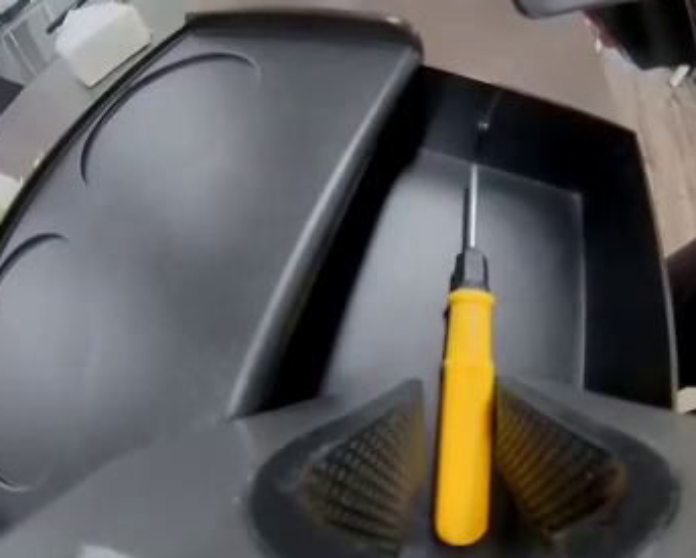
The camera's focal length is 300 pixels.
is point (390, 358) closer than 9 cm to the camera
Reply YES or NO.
NO

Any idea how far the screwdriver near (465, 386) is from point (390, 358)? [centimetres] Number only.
3.3

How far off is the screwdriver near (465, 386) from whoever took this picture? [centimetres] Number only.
11.3

